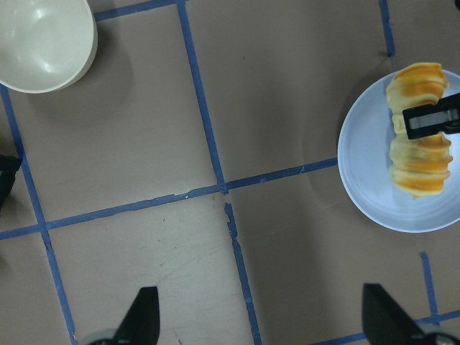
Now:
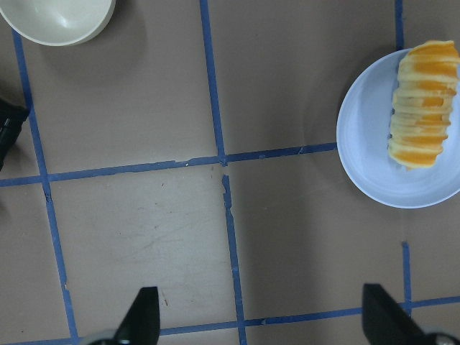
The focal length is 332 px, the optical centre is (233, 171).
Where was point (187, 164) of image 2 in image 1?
[187, 197]
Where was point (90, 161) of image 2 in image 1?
[88, 204]
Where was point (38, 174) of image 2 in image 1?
[36, 223]
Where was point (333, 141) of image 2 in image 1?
[334, 157]
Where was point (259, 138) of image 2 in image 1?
[258, 161]
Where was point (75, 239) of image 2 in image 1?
[80, 286]
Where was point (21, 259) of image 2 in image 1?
[26, 312]
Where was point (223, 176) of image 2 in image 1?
[226, 204]
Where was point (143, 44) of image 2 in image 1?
[130, 81]
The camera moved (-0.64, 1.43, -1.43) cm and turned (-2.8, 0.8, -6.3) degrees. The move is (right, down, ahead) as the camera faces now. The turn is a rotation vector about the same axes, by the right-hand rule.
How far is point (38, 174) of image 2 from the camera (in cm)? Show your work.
Same point in image 1: (36, 223)
Lens distortion: small
With the camera's turn undone = (36, 223) rotated by (2.8, -0.8, 6.3) degrees = (27, 185)
Parallax in x = 27 − 38 = -11 px
Pixels from centre = 27 − 233 = -206 px
Depth = (focal length × move right − pixels from centre × move ahead) / parallax = (332 × (-0.64) − (-206) × (-1.43)) / (-11) = (-212.48 − 294.58) / (-11) = -507.06 / (-11) = 46.1 cm
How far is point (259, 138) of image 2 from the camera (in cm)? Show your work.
Same point in image 1: (258, 161)
Lens distortion: small
With the camera's turn undone = (258, 161) rotated by (2.8, -0.8, 6.3) degrees = (255, 147)
Parallax in y = 147 − 138 = 9 px, too small to triangulate
Depth by eye ≈ 45.5 cm
